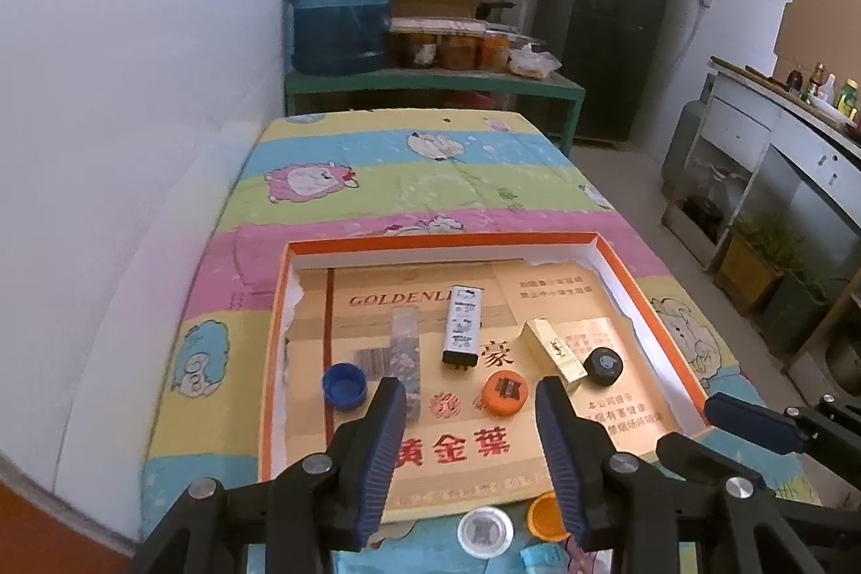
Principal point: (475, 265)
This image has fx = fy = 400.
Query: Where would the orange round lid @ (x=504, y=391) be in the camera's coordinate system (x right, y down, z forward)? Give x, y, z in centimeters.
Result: [2.1, 7.2, 26.0]
